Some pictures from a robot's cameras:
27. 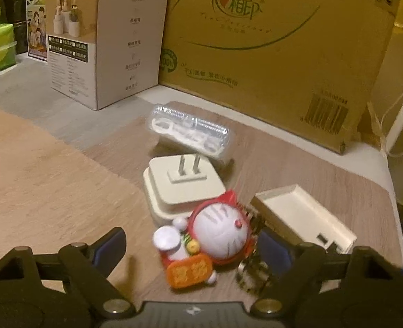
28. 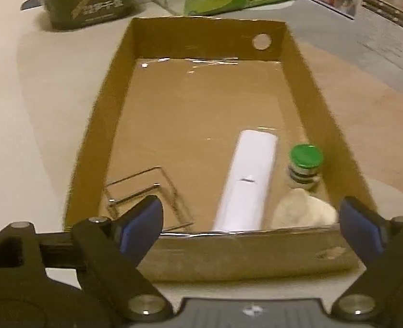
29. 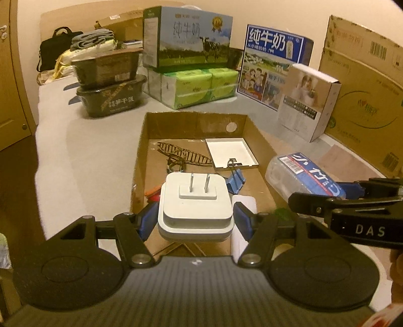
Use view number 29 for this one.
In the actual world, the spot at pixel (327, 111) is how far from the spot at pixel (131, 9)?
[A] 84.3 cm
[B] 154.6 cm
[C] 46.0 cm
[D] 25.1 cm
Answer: B
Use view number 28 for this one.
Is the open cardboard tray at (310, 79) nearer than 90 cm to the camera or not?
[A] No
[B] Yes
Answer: B
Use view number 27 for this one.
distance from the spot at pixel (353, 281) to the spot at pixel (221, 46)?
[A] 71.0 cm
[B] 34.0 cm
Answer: B
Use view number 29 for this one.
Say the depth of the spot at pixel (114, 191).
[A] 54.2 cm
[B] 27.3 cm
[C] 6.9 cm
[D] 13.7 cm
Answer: B
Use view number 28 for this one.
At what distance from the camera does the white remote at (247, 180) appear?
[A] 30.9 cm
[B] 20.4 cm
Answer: A
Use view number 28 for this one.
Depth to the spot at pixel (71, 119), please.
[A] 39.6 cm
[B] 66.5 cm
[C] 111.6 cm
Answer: A
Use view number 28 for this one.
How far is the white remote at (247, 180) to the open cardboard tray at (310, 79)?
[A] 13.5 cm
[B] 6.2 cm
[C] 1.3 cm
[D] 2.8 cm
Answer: A
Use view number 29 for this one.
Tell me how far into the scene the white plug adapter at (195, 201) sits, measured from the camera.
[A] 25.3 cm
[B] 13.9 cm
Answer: B
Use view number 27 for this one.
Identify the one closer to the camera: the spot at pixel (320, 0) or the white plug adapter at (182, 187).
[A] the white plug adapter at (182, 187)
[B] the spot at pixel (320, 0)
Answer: A
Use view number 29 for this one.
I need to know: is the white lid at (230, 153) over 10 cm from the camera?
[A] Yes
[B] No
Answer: A
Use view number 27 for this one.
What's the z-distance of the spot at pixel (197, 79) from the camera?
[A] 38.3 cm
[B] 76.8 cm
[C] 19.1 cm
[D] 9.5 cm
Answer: A
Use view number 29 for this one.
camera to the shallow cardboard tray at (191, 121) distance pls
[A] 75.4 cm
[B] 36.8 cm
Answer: B
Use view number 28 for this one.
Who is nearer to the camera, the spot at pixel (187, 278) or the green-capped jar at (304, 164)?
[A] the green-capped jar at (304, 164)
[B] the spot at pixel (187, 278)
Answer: B
